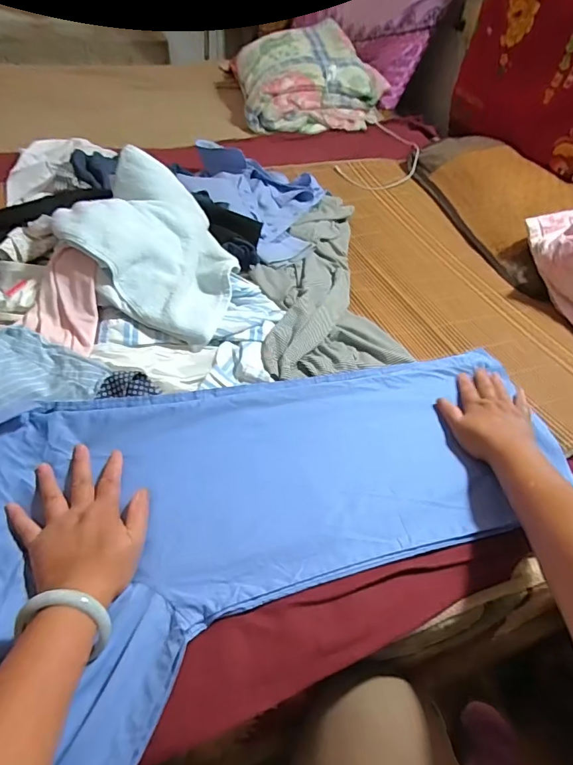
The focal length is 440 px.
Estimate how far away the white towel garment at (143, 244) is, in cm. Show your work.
Edges: (75, 204), (207, 343)
Actual size ≈ 30.7 cm
Apparent size = √((207 - 75)² + (343 - 204)²) = 192 px
Depth = focal length · actual size / apparent size = 440 · 30.7 / 192 = 70.4 cm
